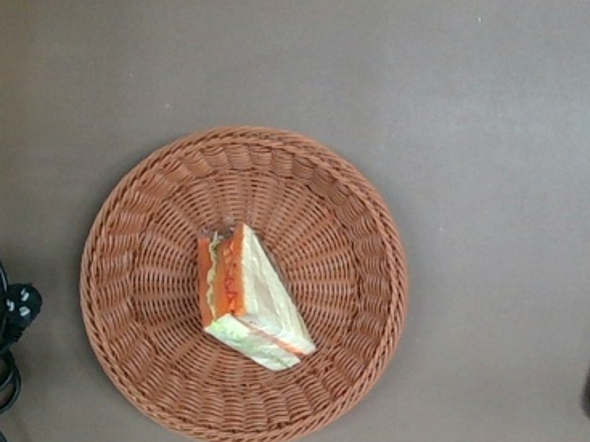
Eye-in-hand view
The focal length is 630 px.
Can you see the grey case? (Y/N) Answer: N.
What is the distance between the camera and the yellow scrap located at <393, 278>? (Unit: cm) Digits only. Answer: Can't see any yellow scrap.
At what distance from the camera does the basket located at <148, 217> appear? (Unit: cm) Digits only. Answer: 57.9
